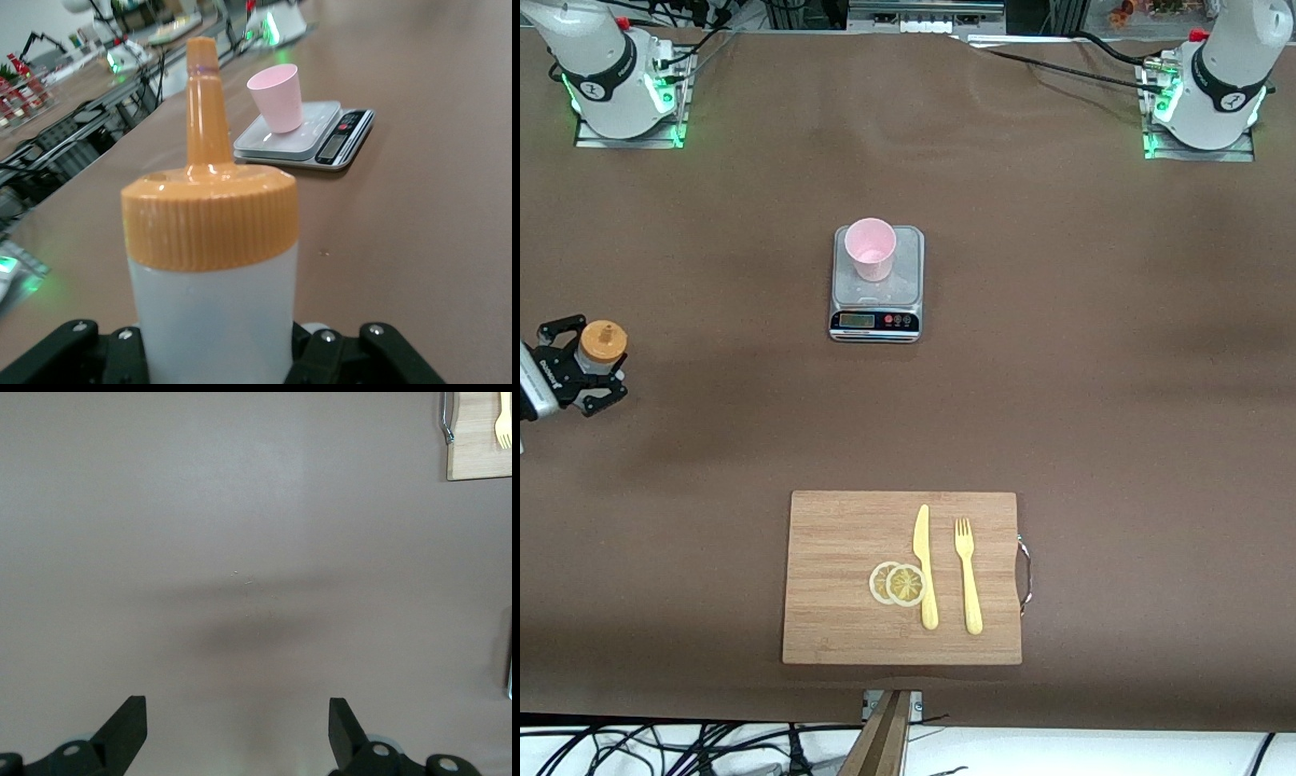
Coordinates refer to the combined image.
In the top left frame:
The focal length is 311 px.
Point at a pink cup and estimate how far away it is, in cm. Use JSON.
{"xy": [277, 97], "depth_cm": 43.8}
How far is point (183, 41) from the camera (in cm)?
167.8
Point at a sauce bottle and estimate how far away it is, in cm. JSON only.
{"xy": [212, 272], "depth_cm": 7.7}
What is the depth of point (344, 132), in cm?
46.8
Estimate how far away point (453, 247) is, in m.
0.296
